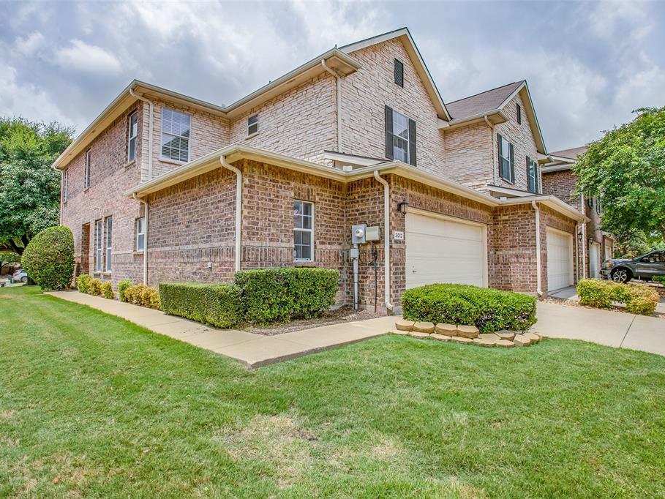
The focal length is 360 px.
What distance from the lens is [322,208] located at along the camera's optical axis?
863 centimetres

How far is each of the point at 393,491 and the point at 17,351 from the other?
571cm

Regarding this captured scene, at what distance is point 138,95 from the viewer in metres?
10.9

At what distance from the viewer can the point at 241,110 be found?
12.7m

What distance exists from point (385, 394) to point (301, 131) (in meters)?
8.82

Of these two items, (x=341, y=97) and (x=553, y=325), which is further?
(x=341, y=97)

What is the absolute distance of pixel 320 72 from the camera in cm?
1021

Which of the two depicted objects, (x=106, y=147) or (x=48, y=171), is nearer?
(x=106, y=147)

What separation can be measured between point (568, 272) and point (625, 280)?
9.23 feet

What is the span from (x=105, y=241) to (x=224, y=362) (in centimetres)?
1210

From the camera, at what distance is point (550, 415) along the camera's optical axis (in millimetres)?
3181

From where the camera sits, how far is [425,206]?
9273 mm

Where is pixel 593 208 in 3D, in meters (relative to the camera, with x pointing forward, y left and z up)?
(21.40, -15.23, 2.42)

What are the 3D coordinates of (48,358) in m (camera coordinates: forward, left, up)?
(4.82, 3.83, -1.46)

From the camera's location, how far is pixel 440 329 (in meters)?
5.99

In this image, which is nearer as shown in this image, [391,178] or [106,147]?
[391,178]

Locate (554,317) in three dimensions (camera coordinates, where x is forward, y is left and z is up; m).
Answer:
(8.36, -5.06, -1.54)

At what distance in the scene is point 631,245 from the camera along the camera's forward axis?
90.6 feet

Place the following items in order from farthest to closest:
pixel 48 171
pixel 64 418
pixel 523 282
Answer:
pixel 48 171, pixel 523 282, pixel 64 418

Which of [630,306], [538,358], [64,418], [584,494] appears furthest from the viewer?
[630,306]

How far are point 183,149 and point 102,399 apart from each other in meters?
10.3

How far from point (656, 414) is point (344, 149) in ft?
27.6

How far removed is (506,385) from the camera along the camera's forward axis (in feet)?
12.7
